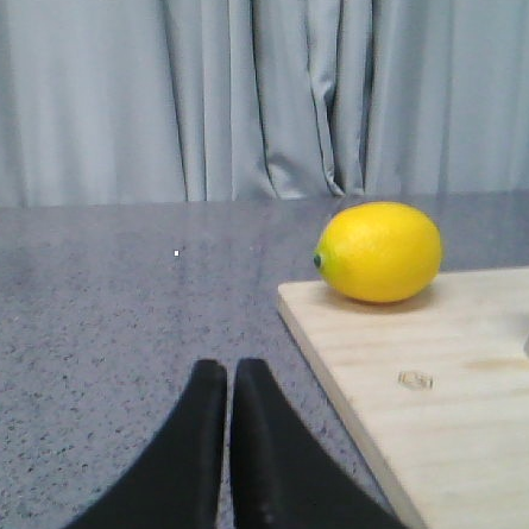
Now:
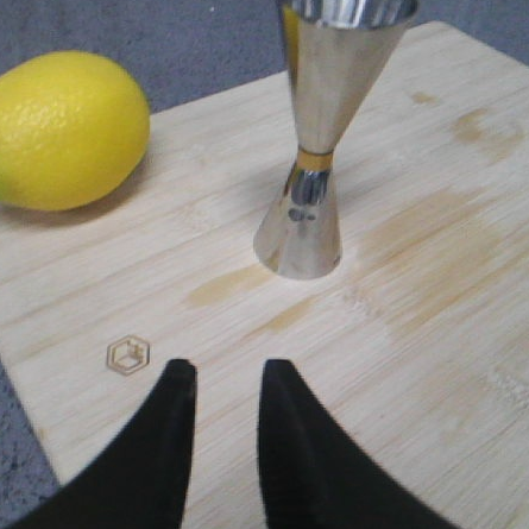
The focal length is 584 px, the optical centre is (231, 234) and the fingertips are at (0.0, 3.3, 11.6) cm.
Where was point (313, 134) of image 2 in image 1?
out of view
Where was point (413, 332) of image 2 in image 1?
out of view
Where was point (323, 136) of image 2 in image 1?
out of view
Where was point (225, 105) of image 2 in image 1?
[500, 276]
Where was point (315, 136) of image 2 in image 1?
out of view
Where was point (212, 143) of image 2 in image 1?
[488, 293]
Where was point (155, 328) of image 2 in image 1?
[437, 372]
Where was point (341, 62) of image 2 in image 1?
out of view
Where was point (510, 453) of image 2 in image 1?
out of view
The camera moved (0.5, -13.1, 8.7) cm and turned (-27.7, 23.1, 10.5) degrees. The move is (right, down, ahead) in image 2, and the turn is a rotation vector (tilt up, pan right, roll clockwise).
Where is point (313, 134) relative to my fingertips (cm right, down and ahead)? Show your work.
Match in image 1: out of view, so can't triangulate
Depth ≈ 21.8 cm
Right of the camera = (x - centre x) · depth / focal length = (313 - 231) · 21.8 / 584 = 3.1 cm
Down from the camera = (y - centre y) · depth / focal length = (134 - 234) · 21.8 / 584 = -3.7 cm
Offset = (right, down, depth) - fingertips = (3.1, -3.7, 21.8) - (0.0, 3.3, 11.6) = (3.1, -7.0, 10.2) cm
Is that point where the fingertips would close? no
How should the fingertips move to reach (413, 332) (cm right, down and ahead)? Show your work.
Match in image 1: out of view, so can't triangulate
Depth ≈ 24.1 cm
Right of the camera = (x - centre x) · depth / focal length = (413 - 231) · 24.1 / 584 = 7.5 cm
Down from the camera = (y - centre y) · depth / focal length = (332 - 234) · 24.1 / 584 = 4.0 cm
Offset = (right, down, depth) - fingertips = (7.5, 4.0, 24.1) - (0.0, 3.3, 11.6) = (7.5, 0.7, 12.5) cm
Is that point where the fingertips would close? no
